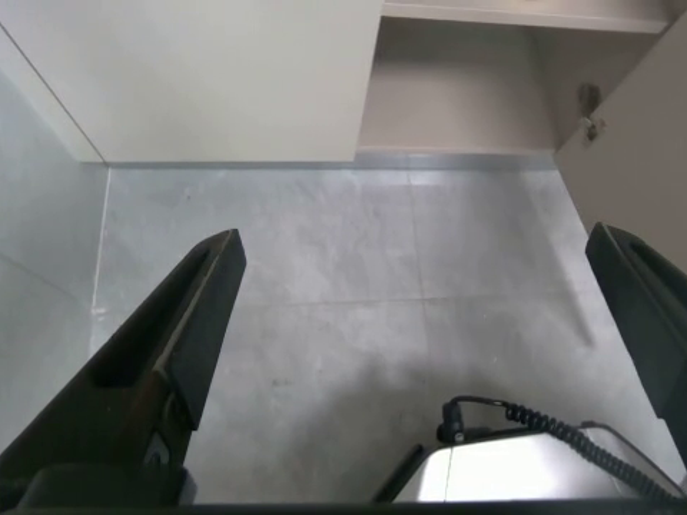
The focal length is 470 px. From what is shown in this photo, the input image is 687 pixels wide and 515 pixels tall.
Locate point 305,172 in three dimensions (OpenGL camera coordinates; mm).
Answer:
(-69, 161, -895)

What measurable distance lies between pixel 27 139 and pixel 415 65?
0.60 m

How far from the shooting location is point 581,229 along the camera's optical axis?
89.9 centimetres

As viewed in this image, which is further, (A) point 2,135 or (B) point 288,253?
(B) point 288,253

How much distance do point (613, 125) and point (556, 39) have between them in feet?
0.76

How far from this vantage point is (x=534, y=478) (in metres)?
0.53

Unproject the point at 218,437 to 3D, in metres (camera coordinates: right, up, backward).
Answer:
(-0.190, -0.276, -0.732)

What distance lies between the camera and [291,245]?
84.9 cm

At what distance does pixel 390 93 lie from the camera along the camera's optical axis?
0.81 metres

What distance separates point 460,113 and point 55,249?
0.66 meters

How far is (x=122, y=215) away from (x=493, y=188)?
2.253ft

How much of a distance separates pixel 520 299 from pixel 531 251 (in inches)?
4.09

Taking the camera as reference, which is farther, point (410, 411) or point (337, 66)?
point (410, 411)

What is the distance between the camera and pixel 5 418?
1.846ft

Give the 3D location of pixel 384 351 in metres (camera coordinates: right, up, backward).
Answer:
(0.072, -0.160, -0.797)

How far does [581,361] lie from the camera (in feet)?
2.69

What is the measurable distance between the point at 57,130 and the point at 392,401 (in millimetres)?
632

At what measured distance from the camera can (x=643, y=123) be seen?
610mm

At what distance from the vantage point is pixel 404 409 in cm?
76.6

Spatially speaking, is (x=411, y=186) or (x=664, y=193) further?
(x=411, y=186)

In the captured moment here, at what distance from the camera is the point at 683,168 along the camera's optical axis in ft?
1.85
